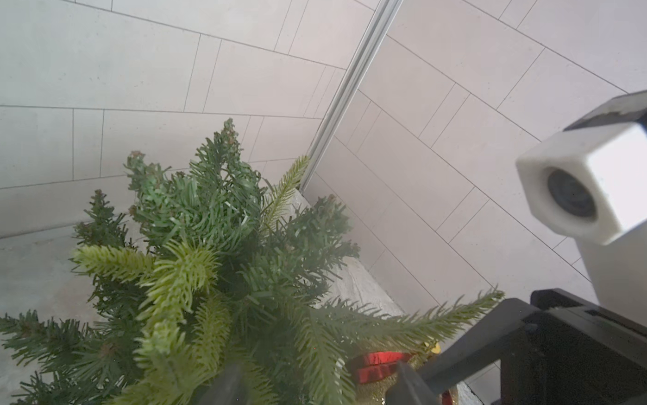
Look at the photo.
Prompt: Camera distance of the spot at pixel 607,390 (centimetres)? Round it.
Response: 10 centimetres.

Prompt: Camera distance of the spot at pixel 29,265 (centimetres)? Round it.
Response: 44 centimetres.

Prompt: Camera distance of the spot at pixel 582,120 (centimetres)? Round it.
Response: 12 centimetres.

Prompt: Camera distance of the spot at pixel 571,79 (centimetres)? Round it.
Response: 52 centimetres.

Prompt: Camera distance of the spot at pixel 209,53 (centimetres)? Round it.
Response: 49 centimetres.

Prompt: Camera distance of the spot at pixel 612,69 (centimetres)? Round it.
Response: 49 centimetres.

